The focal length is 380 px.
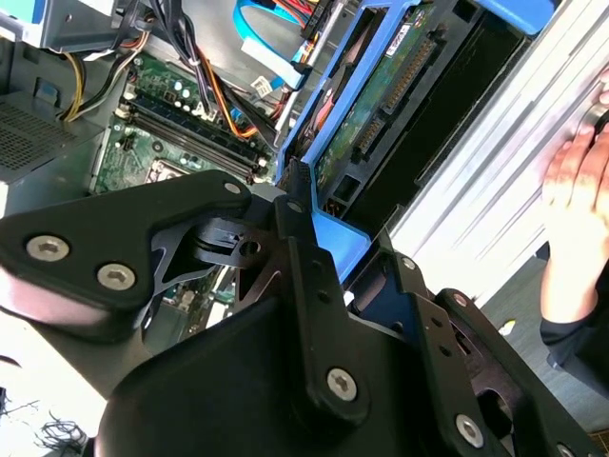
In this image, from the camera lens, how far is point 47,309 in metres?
0.061

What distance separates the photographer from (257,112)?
0.333m

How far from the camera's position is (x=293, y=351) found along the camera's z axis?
0.228 ft

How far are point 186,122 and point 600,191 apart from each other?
42.3 centimetres

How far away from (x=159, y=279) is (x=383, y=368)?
0.057 meters

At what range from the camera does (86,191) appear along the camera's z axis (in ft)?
1.423

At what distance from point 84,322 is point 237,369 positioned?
2.7 cm

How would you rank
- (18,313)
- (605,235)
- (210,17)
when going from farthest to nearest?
(605,235) > (210,17) > (18,313)

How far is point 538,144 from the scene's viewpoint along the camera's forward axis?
16.24 inches

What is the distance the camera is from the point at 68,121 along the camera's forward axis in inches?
14.85

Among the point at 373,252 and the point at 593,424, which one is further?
the point at 593,424

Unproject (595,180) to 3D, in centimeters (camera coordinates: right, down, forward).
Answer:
(29.2, -4.6, 37.2)

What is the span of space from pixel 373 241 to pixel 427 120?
44 mm

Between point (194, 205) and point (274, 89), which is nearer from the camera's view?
point (194, 205)

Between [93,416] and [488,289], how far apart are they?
1.764ft

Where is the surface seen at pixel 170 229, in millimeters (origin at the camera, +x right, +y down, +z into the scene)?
(-31, 1, 87)

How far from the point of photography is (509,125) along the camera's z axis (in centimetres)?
40.4

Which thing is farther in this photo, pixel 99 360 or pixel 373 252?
pixel 373 252

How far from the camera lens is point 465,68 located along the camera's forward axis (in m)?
0.109

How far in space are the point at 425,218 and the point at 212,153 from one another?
10.28 inches

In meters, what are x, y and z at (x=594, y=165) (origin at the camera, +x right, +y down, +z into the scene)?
(0.290, -0.061, 0.372)

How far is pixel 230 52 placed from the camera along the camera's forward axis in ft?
1.217

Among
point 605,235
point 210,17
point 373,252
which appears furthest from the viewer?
point 605,235
